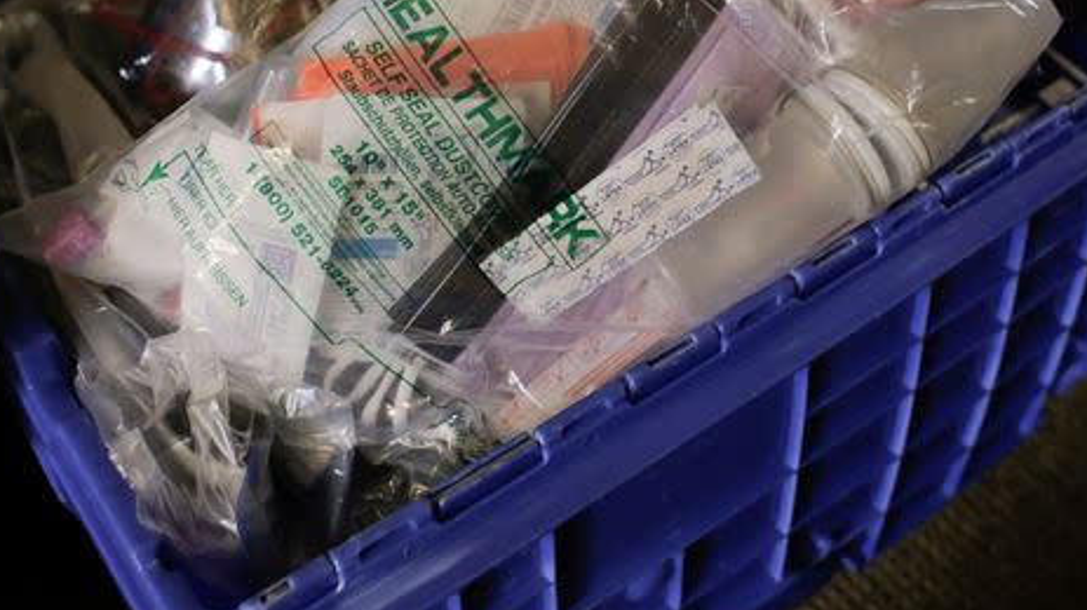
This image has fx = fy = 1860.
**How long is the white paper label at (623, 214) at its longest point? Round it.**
Roughly 0.10 m.

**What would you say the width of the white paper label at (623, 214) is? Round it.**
The white paper label at (623, 214): about 0.03 m.

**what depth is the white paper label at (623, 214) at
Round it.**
Somewhere near 0.63 m.

